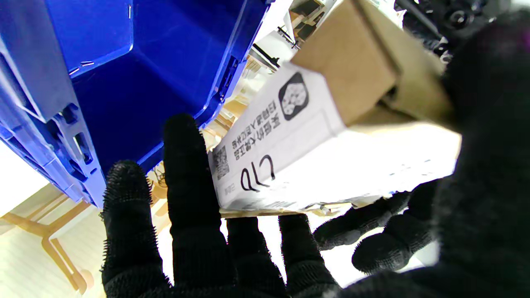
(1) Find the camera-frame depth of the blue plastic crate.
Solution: Around 272 millimetres
